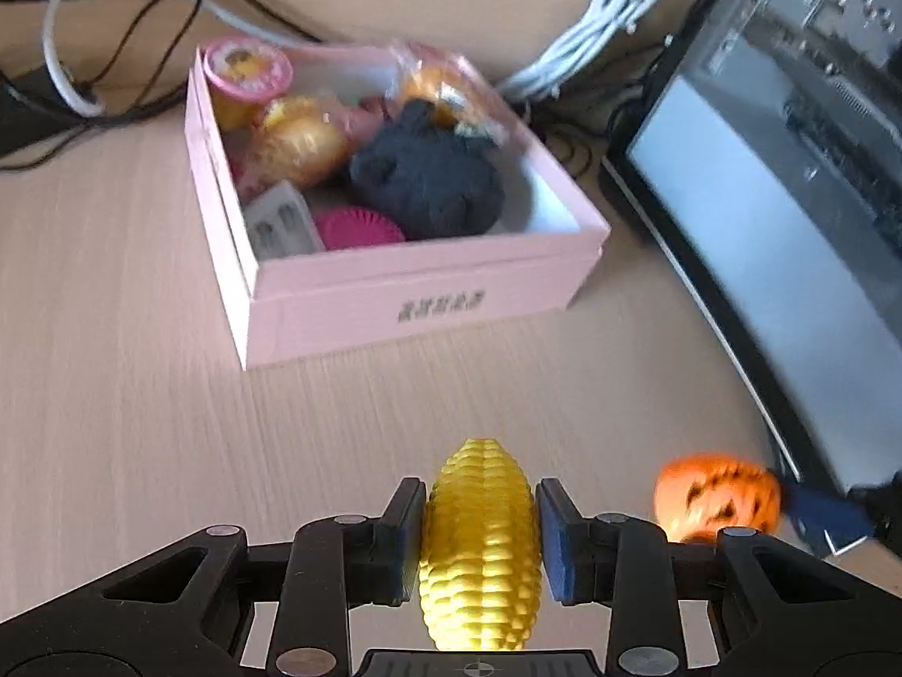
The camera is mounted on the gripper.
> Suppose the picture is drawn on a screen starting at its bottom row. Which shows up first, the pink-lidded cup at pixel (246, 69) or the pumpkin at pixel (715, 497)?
the pumpkin
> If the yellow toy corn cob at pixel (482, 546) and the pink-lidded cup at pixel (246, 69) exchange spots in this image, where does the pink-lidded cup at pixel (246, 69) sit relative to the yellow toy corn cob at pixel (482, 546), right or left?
right
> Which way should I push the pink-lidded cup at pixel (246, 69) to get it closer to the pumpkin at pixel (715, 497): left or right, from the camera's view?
right
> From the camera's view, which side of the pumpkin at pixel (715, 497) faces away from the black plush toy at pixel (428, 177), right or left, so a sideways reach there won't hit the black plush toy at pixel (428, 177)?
right
